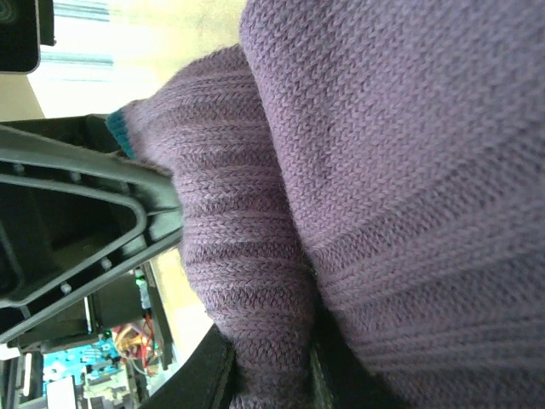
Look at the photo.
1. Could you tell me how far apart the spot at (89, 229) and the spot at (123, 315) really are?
Approximately 358 mm.
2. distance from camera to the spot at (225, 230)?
Approximately 77 mm.
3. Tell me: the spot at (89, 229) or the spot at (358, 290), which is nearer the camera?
The spot at (358, 290).
